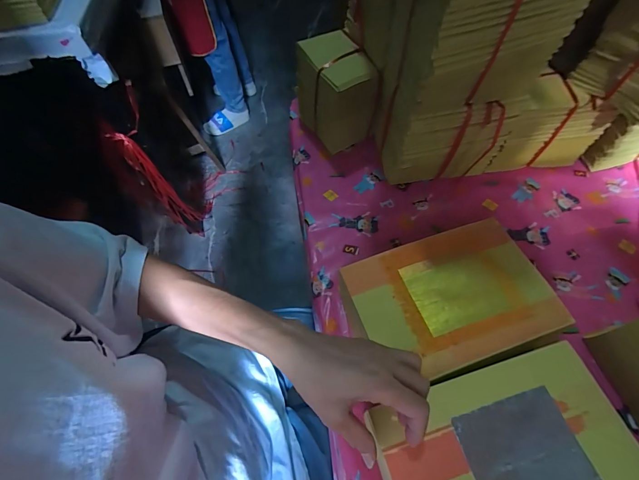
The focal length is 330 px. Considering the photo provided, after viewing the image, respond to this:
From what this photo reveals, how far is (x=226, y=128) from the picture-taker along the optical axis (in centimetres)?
164.5

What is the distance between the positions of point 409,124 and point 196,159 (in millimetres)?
1274

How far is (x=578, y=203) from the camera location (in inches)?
20.66

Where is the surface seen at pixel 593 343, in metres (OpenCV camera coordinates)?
(0.337, 0.127, 0.402)

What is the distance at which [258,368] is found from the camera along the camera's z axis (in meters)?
0.560

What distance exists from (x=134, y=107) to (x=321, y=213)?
0.737 meters

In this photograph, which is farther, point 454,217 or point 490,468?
point 454,217

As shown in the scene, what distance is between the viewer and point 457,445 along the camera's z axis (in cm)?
30.2

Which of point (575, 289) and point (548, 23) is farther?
point (575, 289)

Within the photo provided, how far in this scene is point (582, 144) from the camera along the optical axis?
0.523m

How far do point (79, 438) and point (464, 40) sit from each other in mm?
452

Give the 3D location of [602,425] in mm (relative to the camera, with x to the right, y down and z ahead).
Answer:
(265, 173, 307)

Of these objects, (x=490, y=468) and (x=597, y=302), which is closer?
(x=490, y=468)

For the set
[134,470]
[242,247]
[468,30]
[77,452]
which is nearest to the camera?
[77,452]

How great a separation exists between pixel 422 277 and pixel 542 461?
0.664ft

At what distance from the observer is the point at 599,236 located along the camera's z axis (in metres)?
0.492

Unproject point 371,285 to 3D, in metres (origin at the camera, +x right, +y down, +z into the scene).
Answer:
(0.064, 0.057, 0.408)

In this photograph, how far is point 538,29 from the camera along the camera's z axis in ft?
1.109

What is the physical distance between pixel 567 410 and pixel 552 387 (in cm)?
2.2

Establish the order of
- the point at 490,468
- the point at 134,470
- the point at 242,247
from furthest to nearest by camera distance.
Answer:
the point at 242,247, the point at 490,468, the point at 134,470

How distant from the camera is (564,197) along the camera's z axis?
1.745ft

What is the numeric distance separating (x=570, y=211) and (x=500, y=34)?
12.79 inches

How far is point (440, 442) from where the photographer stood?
0.992ft
